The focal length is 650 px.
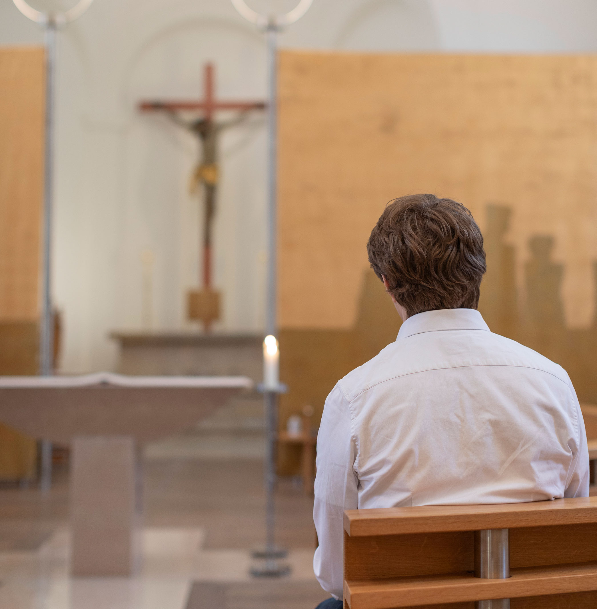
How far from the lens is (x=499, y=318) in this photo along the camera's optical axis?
4277 millimetres

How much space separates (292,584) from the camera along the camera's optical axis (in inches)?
103

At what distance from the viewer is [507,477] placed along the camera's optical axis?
1011 millimetres

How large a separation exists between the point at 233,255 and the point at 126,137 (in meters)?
1.37

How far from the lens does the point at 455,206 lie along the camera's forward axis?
109 cm

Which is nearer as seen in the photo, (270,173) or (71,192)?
(270,173)

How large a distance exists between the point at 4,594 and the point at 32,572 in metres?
0.21

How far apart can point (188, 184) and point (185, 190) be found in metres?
0.06

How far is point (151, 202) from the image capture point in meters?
5.71

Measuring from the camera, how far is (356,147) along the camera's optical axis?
14.3 feet

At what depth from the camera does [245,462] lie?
5059 mm

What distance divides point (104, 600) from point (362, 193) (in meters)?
2.90

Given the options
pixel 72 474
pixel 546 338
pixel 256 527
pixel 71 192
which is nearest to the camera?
pixel 72 474

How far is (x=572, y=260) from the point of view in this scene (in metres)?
4.30

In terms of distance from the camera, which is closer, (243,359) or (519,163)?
(519,163)

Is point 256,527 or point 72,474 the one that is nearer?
point 72,474

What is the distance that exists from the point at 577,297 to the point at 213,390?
9.11ft

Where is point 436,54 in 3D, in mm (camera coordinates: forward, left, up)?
(4371, -924, 1674)

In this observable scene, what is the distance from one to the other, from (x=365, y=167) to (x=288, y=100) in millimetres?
673

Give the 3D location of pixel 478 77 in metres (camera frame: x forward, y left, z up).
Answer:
(4.35, -1.20, 1.51)

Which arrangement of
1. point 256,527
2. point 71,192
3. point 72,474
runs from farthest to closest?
1. point 71,192
2. point 256,527
3. point 72,474

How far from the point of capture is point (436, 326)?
1.08m

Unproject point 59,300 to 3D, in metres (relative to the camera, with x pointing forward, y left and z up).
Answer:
(5.20, 1.90, 0.03)
